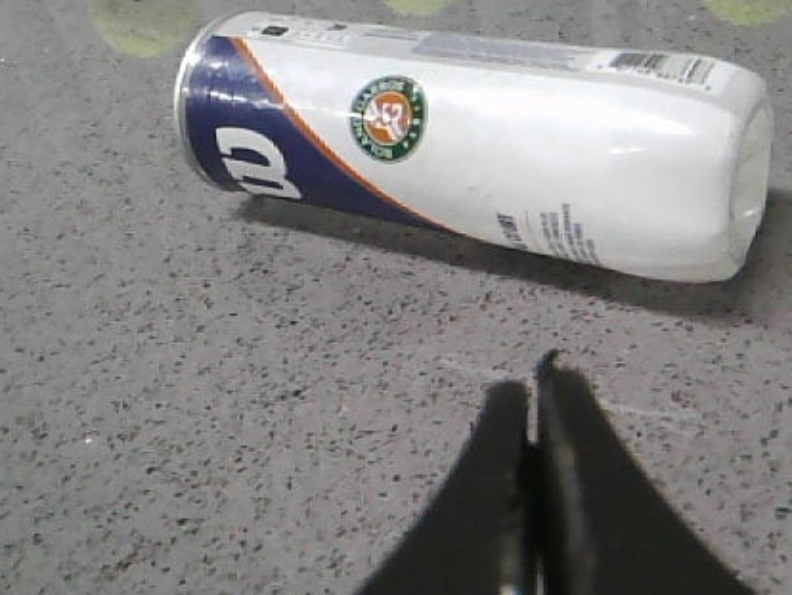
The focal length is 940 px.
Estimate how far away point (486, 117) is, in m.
0.297
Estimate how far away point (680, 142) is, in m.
0.276
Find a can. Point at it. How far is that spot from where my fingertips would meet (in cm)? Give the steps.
Where the fingertips would meet: pixel (545, 446), depth ≈ 11.7 cm
Can: pixel (607, 157), depth ≈ 28.3 cm
Ahead = object depth − fingertip depth = 28.3 − 11.7 = 16.6 cm
Right of the fingertips ≈ 2.3 cm
Down from the fingertips ≈ -4.1 cm
Distance = √(ahead² + right² + down²) = √(16.6² + 2.3² + (-4.1)²) = 17.3 cm
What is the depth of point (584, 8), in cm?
50.4
